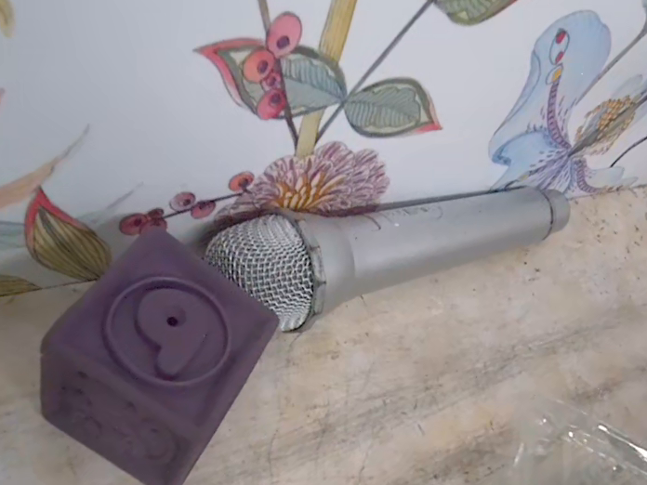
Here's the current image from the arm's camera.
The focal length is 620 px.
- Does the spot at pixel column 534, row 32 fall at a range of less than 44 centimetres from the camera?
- Yes.
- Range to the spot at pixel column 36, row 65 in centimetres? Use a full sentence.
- Judging by eye, the spot at pixel column 36, row 65 is 18 centimetres from the camera.
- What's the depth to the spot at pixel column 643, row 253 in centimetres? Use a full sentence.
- In camera coordinates, the spot at pixel column 643, row 253 has a depth of 43 centimetres.
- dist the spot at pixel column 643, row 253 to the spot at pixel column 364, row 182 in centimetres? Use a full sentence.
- A straight line from the spot at pixel column 643, row 253 to the spot at pixel column 364, row 182 would be 25 centimetres long.
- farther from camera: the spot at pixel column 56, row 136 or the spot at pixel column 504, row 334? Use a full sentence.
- From the camera's viewpoint, the farther of the spot at pixel column 56, row 136 and the spot at pixel column 504, row 334 is the spot at pixel column 504, row 334.
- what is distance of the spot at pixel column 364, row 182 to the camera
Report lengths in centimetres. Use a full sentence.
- The camera sees the spot at pixel column 364, row 182 at a depth of 29 centimetres.
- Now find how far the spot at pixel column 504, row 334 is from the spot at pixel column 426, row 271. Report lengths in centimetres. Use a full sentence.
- The actual distance between the spot at pixel column 426, row 271 and the spot at pixel column 504, row 334 is close to 6 centimetres.
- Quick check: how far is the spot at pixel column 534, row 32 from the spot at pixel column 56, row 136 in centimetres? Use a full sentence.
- The straight-line distance between the spot at pixel column 534, row 32 and the spot at pixel column 56, row 136 is 19 centimetres.
